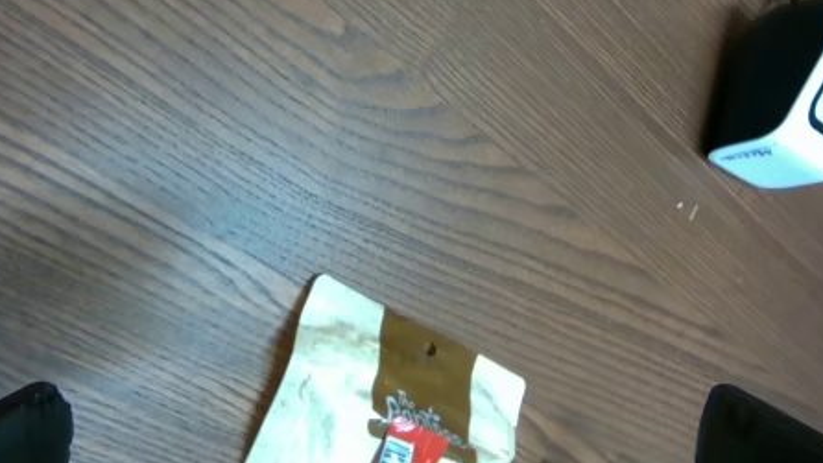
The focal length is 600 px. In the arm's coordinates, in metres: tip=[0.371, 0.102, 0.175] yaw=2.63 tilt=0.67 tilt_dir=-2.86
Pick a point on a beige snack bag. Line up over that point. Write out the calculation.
Beige snack bag: at (377, 369)
Where the gripper would land: (164, 280)
Offset right in the image ≈ 0.095 m
Offset up in the image ≈ -0.045 m
Image right, in the arm's axes = (cos(yaw), sin(yaw)) = (cos(2.63), sin(2.63)) = (-0.872, 0.490)
Image up, in the arm's axes = (-sin(yaw), cos(yaw)) = (-0.490, -0.872)
Move = offset right × image right + offset up × image up = 0.095 × (-0.872, 0.490) + (-0.045) × (-0.490, -0.872) = (-0.061, 0.086) m
New position = tip + move = (0.371, 0.102) + (-0.061, 0.086) = (0.310, 0.188) m
Length of the move = √((-0.061)² + 0.086²) = 0.105 m
Already lined up (within 0.02 m)? 0.105 ≥ 0.02, so no
